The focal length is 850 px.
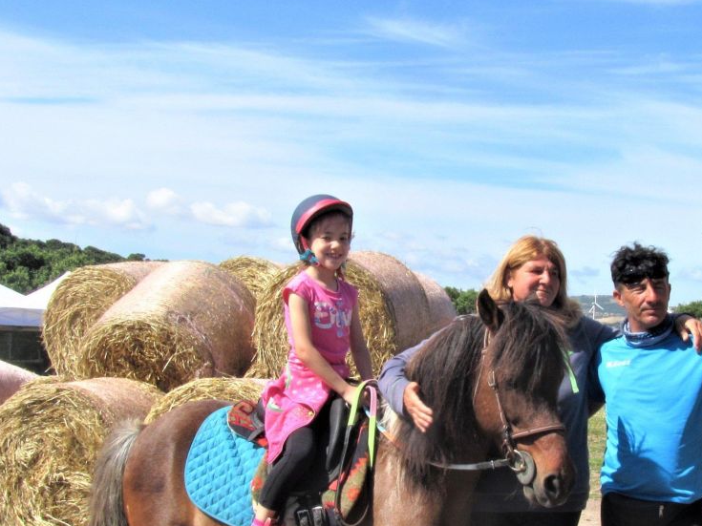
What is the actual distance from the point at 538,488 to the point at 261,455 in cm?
130

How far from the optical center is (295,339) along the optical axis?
3.27m

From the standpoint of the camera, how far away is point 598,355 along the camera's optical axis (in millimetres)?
3401

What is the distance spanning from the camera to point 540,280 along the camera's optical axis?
327 centimetres

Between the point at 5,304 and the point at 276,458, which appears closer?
the point at 276,458

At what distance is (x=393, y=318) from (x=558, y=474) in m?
4.72

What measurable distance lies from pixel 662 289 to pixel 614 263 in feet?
0.68

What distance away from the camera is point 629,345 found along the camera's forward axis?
3.29 metres

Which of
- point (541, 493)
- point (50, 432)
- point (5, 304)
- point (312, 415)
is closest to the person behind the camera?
point (541, 493)

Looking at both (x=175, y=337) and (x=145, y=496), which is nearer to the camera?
(x=145, y=496)

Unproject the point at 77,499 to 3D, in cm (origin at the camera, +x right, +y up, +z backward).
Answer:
(-211, -183, -657)

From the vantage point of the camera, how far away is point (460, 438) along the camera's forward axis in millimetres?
2954

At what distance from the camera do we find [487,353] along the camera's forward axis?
2.89 m

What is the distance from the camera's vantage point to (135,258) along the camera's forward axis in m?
26.3

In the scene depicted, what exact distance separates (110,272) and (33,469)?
265 centimetres

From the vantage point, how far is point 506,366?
279 centimetres

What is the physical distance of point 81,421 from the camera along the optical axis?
20.7 ft

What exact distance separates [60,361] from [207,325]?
7.85 feet

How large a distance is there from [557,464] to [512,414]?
0.22 meters

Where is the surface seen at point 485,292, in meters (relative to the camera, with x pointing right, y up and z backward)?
(0.45, -0.10, -2.83)

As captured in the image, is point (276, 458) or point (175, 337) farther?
point (175, 337)

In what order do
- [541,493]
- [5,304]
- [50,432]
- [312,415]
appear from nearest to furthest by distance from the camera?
[541,493] → [312,415] → [50,432] → [5,304]

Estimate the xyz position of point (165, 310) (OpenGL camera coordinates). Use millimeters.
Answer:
(-1555, -401, -7139)
